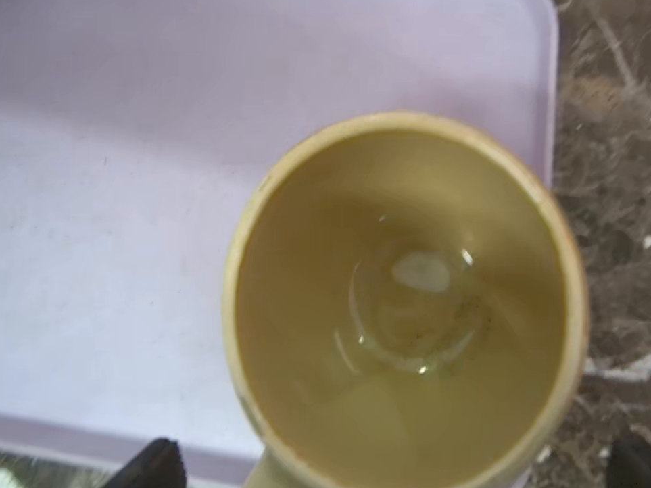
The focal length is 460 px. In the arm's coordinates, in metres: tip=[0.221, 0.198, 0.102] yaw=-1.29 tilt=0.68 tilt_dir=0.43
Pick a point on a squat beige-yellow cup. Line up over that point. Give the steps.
Squat beige-yellow cup: at (403, 309)
Going straight down, the gripper lands at: (414, 383)
Gap right in the image: about -0.002 m
Gap up in the image: about 0.028 m
Image right, in the arm's axes = (cos(yaw), sin(yaw)) = (cos(-1.29), sin(-1.29)) = (0.277, -0.961)
Image up, in the arm's axes = (-sin(yaw), cos(yaw)) = (0.961, 0.277)
Move = gap right * image right + gap up * image up = -0.002 * (0.277, -0.961) + 0.028 * (0.961, 0.277) = (0.026, 0.010) m
New position = tip + move = (0.221, 0.198) + (0.026, 0.010) = (0.247, 0.208) m
Length of the move = sqrt(0.026^2 + 0.010^2) = 0.028 m
Lined up before the move (within 0.02 m)? 0.028 >= 0.02, so no
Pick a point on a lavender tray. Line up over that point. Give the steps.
Lavender tray: at (63, 217)
Going straight down, the gripper lands at: (414, 383)
Gap right in the image: about -0.164 m
Gap up in the image: about 0.068 m
Image right, in the arm's axes = (cos(yaw), sin(yaw)) = (cos(-1.29), sin(-1.29)) = (0.277, -0.961)
Image up, in the arm's axes = (-sin(yaw), cos(yaw)) = (0.961, 0.277)
Move = gap right * image right + gap up * image up = -0.164 * (0.277, -0.961) + 0.068 * (0.961, 0.277) = (0.020, 0.176) m
New position = tip + move = (0.221, 0.198) + (0.020, 0.176) = (0.241, 0.374) m
Length of the move = sqrt(0.020^2 + 0.176^2) = 0.177 m
Lined up before the move (within 0.02 m)? 0.177 >= 0.02, so no
